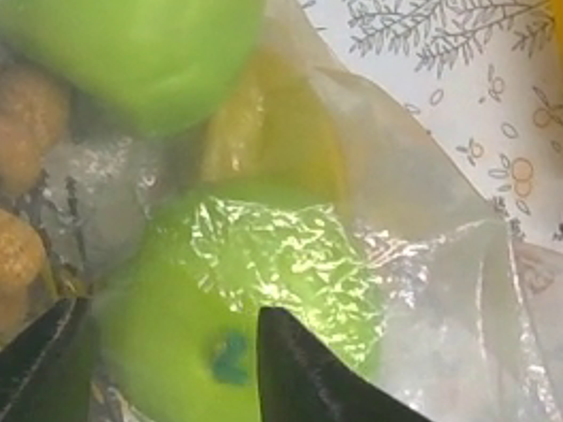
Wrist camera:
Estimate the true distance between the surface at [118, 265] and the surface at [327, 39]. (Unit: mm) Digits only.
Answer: 149
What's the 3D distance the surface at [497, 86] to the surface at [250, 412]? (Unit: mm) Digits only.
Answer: 209
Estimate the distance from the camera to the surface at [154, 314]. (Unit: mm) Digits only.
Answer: 198
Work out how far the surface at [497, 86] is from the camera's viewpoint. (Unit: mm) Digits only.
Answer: 358
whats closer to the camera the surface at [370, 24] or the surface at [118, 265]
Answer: surface at [118, 265]
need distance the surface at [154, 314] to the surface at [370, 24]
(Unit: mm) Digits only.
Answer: 176
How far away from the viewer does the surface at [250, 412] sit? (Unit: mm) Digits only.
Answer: 201
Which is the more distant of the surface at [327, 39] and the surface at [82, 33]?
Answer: surface at [327, 39]
